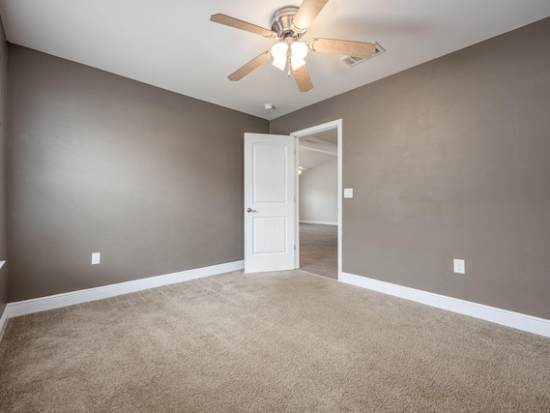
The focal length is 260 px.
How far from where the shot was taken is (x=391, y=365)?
168 centimetres

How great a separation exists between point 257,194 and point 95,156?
2011 millimetres

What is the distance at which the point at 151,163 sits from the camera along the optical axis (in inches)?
119

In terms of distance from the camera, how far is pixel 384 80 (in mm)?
2977

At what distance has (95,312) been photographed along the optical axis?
7.61 ft

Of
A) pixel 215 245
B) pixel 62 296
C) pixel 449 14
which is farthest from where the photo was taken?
pixel 215 245

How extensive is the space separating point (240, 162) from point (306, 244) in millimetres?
3177

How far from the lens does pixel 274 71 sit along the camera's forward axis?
2.74m

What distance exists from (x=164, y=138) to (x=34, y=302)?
2085 millimetres

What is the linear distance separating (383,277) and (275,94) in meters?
2.54

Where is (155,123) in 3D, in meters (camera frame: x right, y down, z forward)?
(-1.44, -0.99, 3.06)

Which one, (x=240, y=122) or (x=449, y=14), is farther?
(x=240, y=122)

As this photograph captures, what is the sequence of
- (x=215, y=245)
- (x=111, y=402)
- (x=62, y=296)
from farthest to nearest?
(x=215, y=245)
(x=62, y=296)
(x=111, y=402)

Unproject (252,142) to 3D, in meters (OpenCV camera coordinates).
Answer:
(-0.33, -0.92, 3.76)

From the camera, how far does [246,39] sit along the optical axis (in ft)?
7.16

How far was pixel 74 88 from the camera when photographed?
250 centimetres

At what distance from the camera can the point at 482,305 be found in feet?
7.82

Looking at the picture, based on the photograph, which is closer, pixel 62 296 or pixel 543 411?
pixel 543 411

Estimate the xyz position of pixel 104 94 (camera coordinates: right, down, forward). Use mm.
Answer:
(-1812, -1190, 2694)

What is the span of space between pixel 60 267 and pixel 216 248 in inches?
68.9

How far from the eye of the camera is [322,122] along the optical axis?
3604mm

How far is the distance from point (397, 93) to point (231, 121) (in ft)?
7.16
